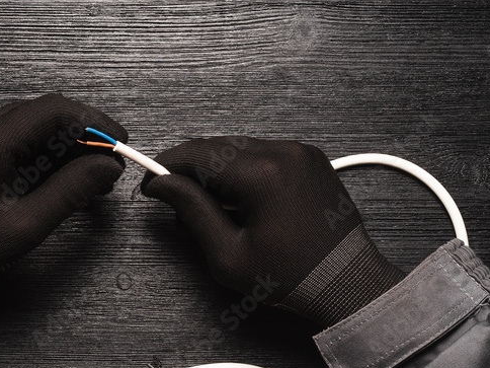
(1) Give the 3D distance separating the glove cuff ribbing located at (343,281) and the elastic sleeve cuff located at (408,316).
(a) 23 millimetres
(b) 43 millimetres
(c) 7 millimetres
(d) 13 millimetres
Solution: (b)
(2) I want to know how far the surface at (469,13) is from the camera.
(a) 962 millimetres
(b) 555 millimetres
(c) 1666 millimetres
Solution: (b)
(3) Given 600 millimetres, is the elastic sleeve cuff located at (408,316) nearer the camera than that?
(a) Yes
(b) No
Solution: (a)
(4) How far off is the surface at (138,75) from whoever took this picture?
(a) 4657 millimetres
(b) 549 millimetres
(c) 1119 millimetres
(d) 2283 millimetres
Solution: (b)
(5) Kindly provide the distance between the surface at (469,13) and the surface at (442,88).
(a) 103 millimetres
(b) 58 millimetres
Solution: (b)
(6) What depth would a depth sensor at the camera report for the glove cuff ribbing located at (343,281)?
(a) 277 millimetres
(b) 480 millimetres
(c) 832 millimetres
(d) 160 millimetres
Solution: (b)
